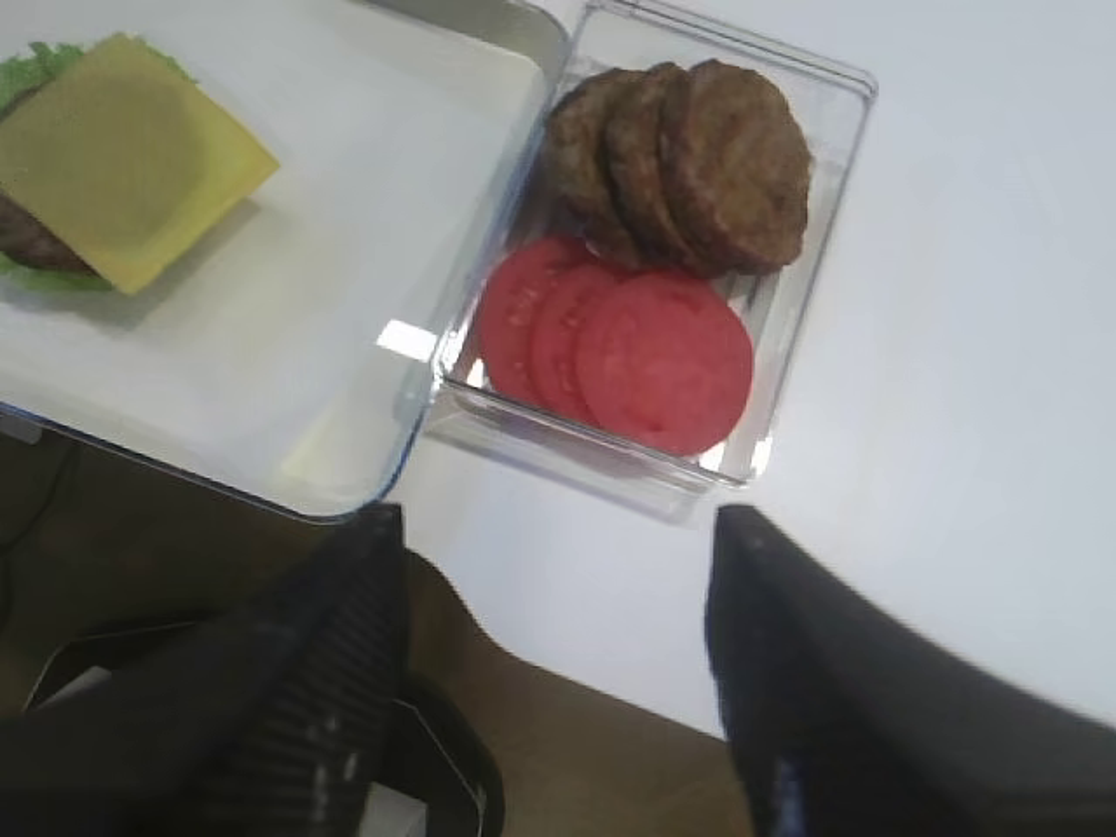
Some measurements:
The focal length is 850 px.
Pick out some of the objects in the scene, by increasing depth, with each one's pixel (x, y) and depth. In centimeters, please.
- brown burger patty: [27, 241]; 33.6 cm
- brown burger patty: [633, 129]; 34.5 cm
- brown burger patty: [574, 156]; 34.7 cm
- yellow cheese slice: [122, 156]; 34.7 cm
- red tomato slice: [511, 299]; 35.7 cm
- red tomato slice: [558, 321]; 35.7 cm
- red tomato slice: [665, 365]; 36.1 cm
- brown burger patty: [736, 159]; 36.2 cm
- white tray: [281, 361]; 37.2 cm
- green lettuce leaf: [46, 63]; 37.4 cm
- clear plastic container: [830, 102]; 39.9 cm

